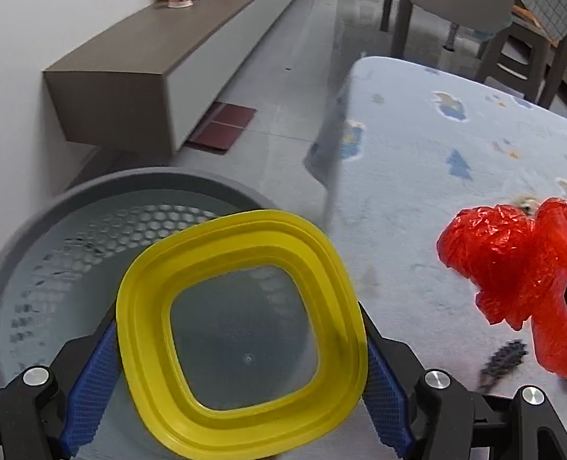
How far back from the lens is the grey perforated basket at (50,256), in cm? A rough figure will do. 28 cm
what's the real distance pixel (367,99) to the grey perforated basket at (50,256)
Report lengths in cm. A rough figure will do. 43 cm
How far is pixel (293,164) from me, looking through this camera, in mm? 1045 mm
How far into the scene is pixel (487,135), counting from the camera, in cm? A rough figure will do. 45 cm
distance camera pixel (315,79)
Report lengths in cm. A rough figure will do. 145 cm
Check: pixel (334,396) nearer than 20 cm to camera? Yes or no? yes
